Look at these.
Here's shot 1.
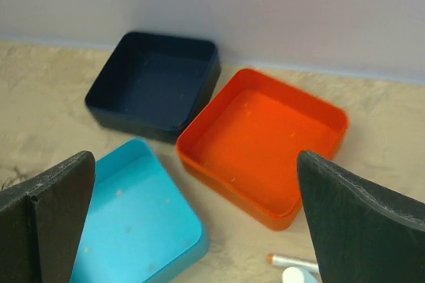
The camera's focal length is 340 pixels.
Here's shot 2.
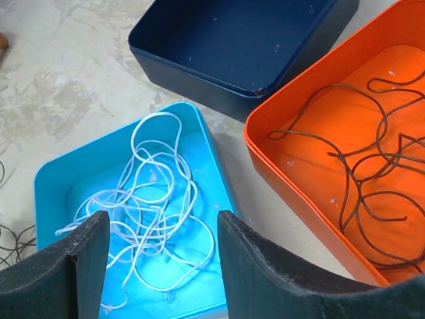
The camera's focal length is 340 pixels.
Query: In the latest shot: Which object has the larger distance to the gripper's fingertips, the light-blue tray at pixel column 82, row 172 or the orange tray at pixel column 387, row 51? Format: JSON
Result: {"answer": "orange tray"}
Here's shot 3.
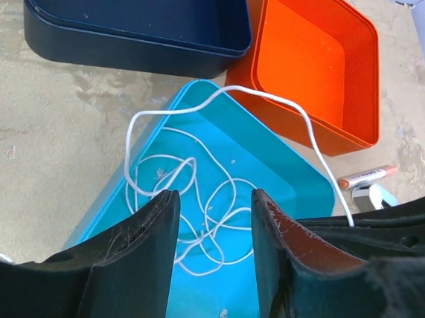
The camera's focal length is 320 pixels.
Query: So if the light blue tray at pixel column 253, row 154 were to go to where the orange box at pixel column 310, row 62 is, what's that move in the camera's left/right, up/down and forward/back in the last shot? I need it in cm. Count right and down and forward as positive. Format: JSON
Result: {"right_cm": 8.4, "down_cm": -12.2, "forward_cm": 9.3}
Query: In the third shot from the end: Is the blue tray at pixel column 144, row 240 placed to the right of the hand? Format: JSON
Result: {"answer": false}
